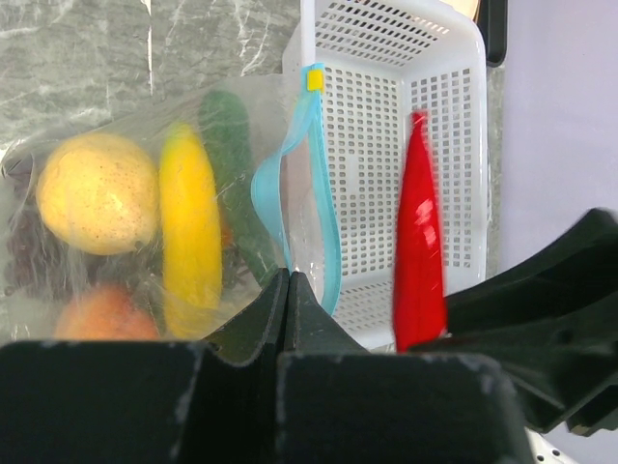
Please report the distance between the lens and point (584, 38). (in cm) It's 60.9cm away.
In this image, which is closer: point (457, 86) or point (209, 84)? point (209, 84)
Would you say point (428, 319) is behind point (370, 289), depth-wise, from the camera's view? (Y/N) N
At what distance from the camera does point (543, 245) appear, in cm? 67.8cm or so.
Work out how far point (590, 412) is from the camera's viewpoint. (in cm) 19.0cm.
How much distance lies between point (584, 38) and point (457, 86), point to point, in cm? Close to 32.8cm.
